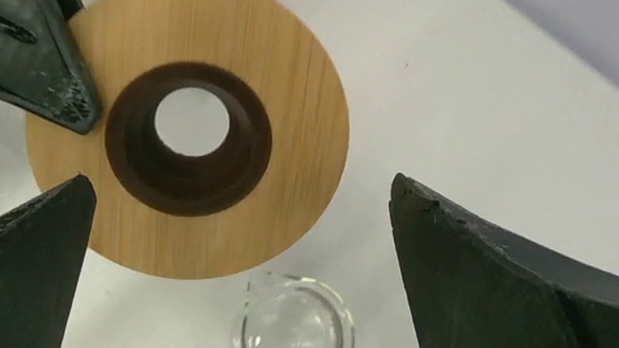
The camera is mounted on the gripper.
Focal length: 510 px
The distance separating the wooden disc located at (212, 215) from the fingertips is 0.051 m.
